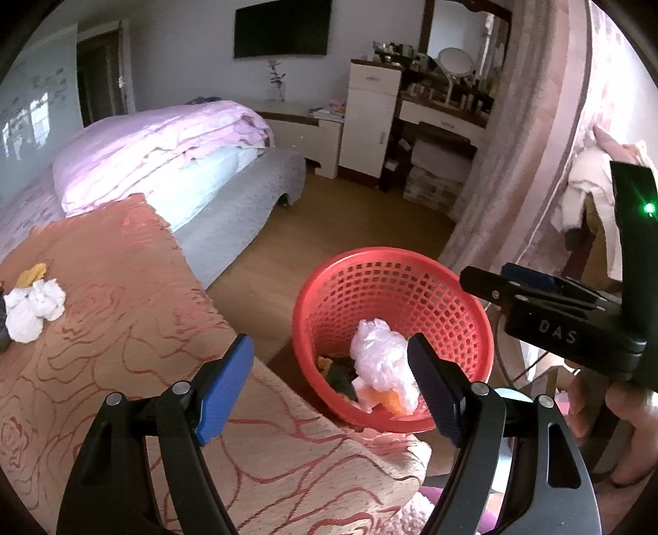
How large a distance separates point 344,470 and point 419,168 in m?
1.515

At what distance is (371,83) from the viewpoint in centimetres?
104.8

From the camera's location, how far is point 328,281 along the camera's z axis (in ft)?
0.896

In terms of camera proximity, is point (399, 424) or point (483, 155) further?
point (483, 155)

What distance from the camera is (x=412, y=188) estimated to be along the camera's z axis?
1408 millimetres

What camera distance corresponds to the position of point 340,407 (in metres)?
0.174

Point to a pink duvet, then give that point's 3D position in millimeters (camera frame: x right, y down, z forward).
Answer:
(164, 144), at (-513, -405, 592)

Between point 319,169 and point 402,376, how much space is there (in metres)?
1.535

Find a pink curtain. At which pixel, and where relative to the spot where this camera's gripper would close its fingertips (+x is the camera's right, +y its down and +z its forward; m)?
(522, 144), offset (0.449, -0.336, 0.272)

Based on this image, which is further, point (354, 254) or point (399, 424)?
point (354, 254)

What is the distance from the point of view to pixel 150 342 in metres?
0.138

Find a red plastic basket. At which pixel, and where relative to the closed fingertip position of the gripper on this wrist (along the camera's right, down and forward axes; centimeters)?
[395,271], offset (8.2, -3.8, 17.9)

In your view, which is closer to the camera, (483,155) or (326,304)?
(326,304)

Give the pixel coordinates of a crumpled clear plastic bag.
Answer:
(382,362)

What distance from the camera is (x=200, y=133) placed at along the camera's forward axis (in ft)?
2.296

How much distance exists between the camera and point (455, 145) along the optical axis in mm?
1174

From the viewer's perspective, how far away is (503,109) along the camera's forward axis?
1.843 ft

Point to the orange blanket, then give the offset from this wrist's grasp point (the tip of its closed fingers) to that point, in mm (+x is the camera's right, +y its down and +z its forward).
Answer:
[123, 308], offset (-163, -7, 20)

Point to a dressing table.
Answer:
(444, 119)

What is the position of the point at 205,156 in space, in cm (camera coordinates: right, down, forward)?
(-43.7, -41.3, 74.8)

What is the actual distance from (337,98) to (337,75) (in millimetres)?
188

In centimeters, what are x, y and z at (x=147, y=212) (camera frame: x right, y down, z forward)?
(-22.6, -7.6, 24.9)

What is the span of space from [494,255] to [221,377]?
72.8 centimetres
